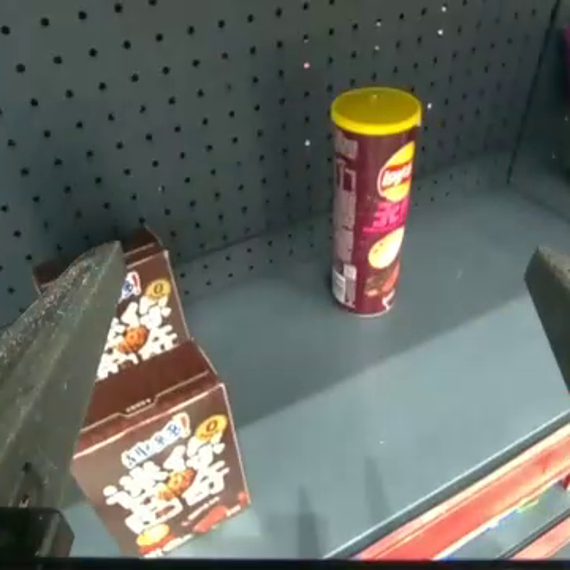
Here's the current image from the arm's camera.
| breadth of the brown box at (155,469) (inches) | 3.3 |
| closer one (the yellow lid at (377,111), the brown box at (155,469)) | brown box |
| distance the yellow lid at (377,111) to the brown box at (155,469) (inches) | 11.6 |
